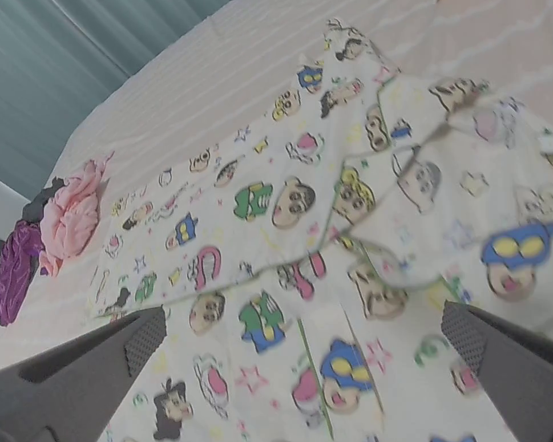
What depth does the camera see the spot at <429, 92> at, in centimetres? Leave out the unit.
22
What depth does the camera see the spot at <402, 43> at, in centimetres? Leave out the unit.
31
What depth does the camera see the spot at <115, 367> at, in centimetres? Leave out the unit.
7
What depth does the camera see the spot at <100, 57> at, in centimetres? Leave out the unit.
136
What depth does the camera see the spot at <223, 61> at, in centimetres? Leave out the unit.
63
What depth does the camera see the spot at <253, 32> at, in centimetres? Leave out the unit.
62
